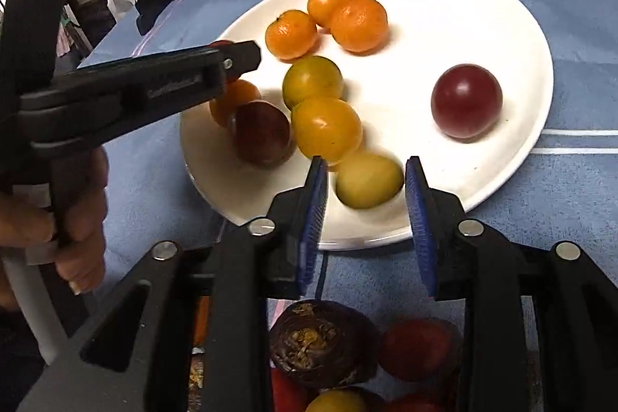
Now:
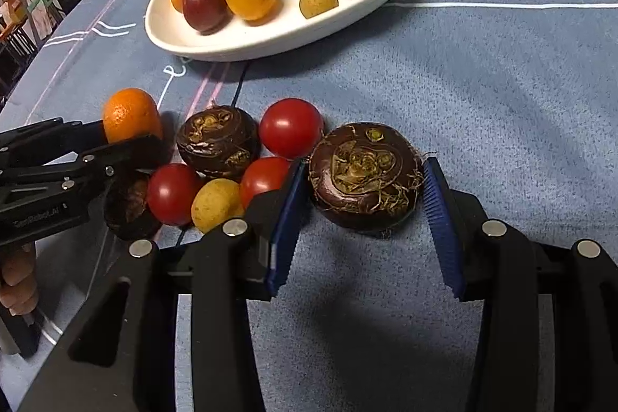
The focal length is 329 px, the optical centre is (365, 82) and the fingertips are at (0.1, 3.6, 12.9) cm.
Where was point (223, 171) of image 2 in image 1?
[336, 387]
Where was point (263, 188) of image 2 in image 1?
out of view
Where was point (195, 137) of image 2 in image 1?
[299, 360]
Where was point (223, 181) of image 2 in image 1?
[338, 394]
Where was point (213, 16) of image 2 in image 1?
[275, 151]
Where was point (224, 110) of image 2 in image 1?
[326, 321]
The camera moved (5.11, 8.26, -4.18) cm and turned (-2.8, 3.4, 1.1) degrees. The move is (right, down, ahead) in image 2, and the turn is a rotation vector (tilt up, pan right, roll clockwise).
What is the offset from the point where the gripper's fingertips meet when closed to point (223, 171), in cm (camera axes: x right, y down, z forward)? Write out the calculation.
In image 1: (336, 387)
Lens distortion: too large to triangulate
Depth ≈ 14.1 cm
Right of the camera ≈ -6.7 cm
Down from the camera ≈ 4.2 cm
Offset = (right, down, depth) - fingertips = (-6.7, 4.2, 14.1) - (0.1, 3.6, 12.9) = (-6.8, 0.6, 1.2) cm
If I closed now, would that point be between the fingertips? no
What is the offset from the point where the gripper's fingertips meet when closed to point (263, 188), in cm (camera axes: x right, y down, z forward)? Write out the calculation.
In image 1: out of view, so can't triangulate
Depth ≈ 12.1 cm
Right of the camera ≈ -4.0 cm
Down from the camera ≈ 4.2 cm
Offset = (right, down, depth) - fingertips = (-4.0, 4.2, 12.1) - (0.1, 3.6, 12.9) = (-4.1, 0.6, -0.8) cm
If I closed now, would that point be between the fingertips? maybe
